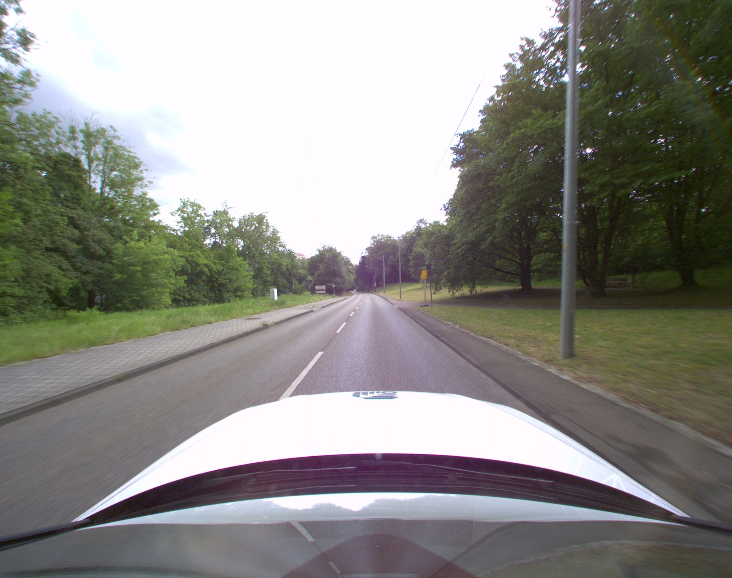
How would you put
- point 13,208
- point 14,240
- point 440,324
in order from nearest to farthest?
point 440,324 → point 14,240 → point 13,208

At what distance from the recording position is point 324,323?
42.8ft

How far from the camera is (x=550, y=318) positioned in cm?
886

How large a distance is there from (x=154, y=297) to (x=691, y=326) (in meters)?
28.0

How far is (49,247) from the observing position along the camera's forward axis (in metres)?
18.1

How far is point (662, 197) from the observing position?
13288mm

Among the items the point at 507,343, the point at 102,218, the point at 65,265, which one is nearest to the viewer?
the point at 507,343

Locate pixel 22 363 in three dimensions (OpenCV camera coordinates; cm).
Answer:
(-741, 160, 582)

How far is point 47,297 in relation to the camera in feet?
51.6

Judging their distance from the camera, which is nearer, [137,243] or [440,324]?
[440,324]

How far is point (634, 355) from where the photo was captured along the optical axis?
14.7 ft

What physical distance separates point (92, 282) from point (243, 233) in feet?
115

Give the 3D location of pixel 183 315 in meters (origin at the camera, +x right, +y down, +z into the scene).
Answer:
(-9.60, 1.44, 14.01)

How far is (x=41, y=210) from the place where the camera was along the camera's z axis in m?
16.2

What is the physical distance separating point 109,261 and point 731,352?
34.2 m

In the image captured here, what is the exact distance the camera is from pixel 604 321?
7.28 metres

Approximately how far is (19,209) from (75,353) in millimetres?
16722

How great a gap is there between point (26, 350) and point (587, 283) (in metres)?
22.0

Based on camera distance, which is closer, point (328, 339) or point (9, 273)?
point (328, 339)

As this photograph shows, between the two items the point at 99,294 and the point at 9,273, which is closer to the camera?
the point at 9,273

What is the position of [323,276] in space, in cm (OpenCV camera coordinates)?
(-1344, -303, 7717)

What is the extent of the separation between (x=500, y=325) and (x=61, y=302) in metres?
28.0

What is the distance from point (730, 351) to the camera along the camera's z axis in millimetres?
4143
